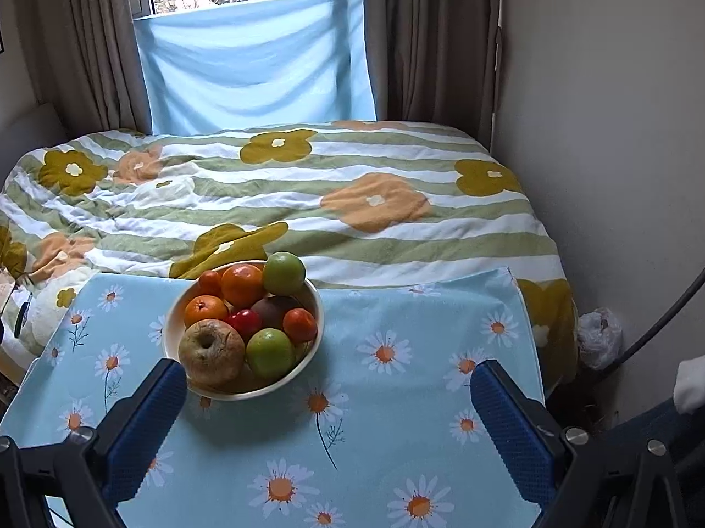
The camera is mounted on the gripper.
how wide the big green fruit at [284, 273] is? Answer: 2.0 in
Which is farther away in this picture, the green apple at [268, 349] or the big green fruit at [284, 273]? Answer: the big green fruit
